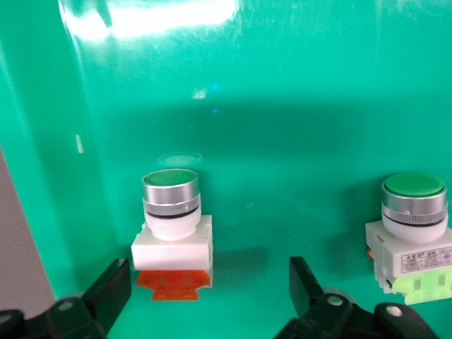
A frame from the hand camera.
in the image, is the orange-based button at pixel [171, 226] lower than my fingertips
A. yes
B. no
B. no
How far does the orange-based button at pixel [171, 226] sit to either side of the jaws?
0.017m to the left.
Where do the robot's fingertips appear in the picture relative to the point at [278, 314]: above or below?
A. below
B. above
B. above
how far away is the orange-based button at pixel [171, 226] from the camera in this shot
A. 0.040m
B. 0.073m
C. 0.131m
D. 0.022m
C. 0.131m
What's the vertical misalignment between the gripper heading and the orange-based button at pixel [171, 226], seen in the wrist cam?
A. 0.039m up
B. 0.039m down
A. 0.039m up
